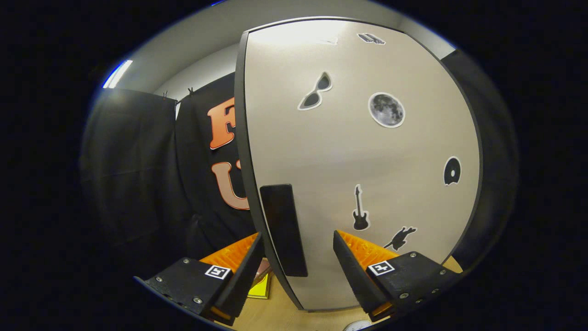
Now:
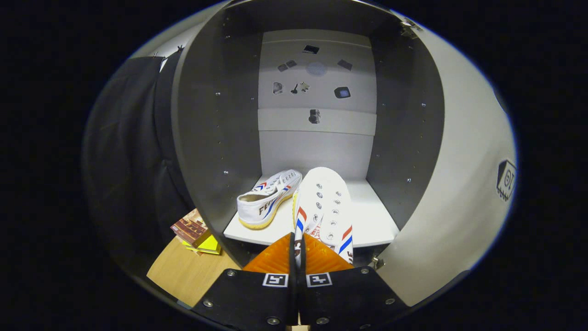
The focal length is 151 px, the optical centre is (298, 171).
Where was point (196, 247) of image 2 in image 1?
hidden
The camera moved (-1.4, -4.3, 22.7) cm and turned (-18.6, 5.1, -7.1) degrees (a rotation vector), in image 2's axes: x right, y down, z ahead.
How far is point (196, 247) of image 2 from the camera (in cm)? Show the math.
Same point in image 1: hidden, so can't triangulate
Estimated depth ≈ 37.5 cm
